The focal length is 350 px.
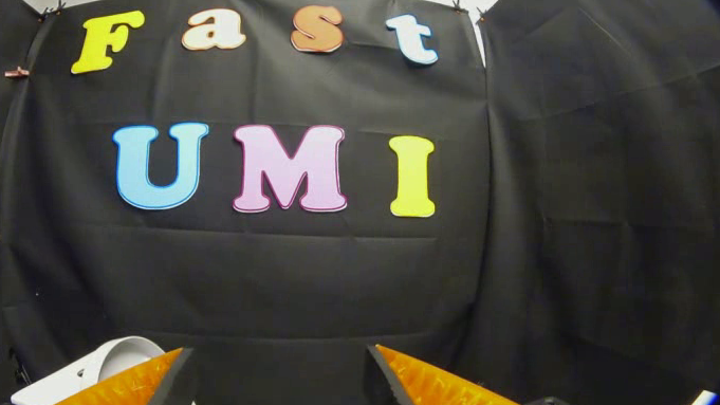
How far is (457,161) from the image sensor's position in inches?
46.44

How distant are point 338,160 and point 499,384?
3.288 feet

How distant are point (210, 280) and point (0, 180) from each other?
0.978m

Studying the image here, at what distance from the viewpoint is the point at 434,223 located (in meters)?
1.111

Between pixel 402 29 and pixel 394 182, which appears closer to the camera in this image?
pixel 394 182

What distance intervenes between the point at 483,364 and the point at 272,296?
75.7cm

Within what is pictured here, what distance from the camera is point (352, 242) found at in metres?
1.035

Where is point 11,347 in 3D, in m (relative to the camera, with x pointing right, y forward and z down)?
(-1.214, 0.646, 0.613)

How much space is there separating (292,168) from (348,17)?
85.5cm

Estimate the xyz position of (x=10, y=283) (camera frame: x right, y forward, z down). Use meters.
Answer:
(-1.197, 0.708, 0.327)

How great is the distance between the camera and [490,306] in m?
1.058

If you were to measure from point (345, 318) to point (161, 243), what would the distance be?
61.2cm

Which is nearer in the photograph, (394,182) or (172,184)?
(172,184)

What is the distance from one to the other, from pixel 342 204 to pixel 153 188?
0.592 meters

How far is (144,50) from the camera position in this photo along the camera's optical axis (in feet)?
3.535

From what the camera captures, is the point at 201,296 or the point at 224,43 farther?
the point at 224,43

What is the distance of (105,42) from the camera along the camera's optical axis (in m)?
1.051

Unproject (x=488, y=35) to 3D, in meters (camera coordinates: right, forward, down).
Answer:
(0.600, 1.262, -0.810)

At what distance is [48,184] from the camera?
0.831m

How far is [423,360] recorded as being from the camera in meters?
1.042

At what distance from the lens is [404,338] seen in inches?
40.46
